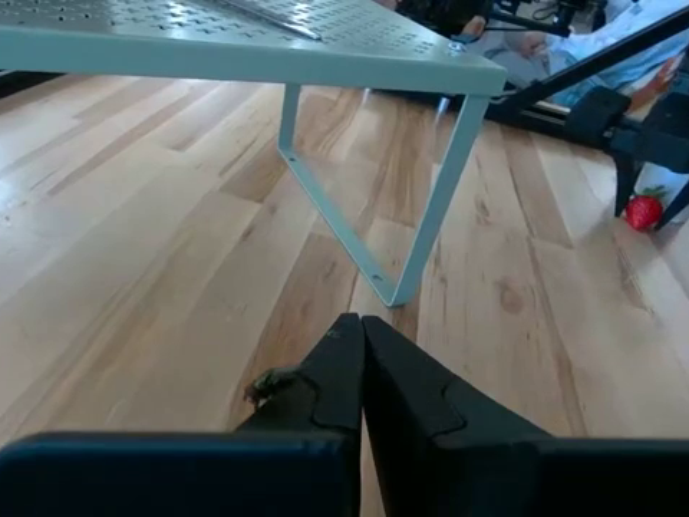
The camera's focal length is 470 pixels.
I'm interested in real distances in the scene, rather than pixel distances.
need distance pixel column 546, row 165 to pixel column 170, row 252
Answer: About 46.3cm.
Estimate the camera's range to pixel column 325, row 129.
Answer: About 51.5cm.
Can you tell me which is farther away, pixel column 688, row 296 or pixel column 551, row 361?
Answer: Pixel column 688, row 296.
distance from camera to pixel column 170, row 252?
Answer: About 29.8cm.
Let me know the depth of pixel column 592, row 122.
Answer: About 46.0cm.
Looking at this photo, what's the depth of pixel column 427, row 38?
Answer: About 24.2cm.
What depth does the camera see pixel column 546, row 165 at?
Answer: About 57.4cm.
